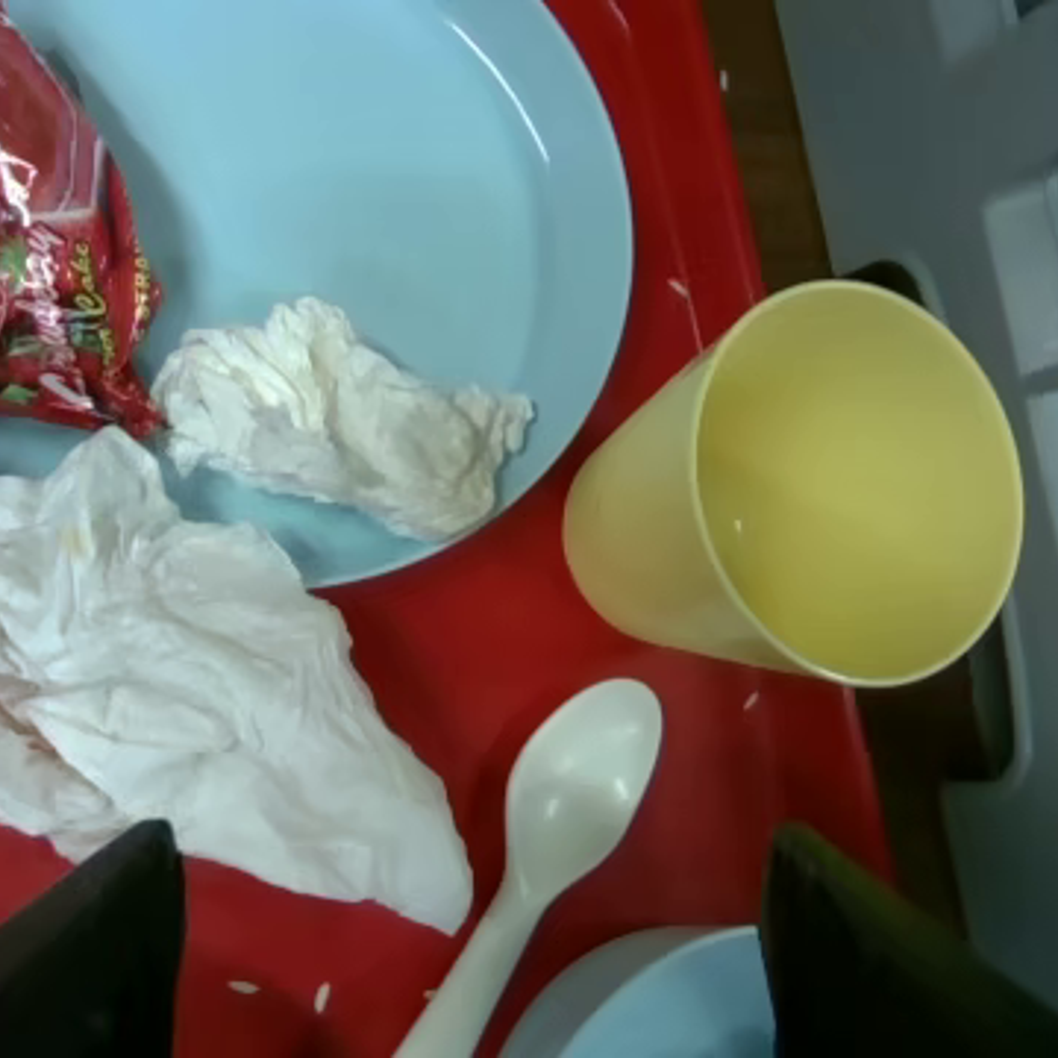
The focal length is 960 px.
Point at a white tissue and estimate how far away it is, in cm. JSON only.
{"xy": [51, 645], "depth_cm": 17.4}
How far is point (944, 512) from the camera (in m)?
0.199
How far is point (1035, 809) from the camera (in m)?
0.245
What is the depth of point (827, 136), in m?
0.283
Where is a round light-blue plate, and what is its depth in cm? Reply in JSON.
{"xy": [365, 142], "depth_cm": 24.6}
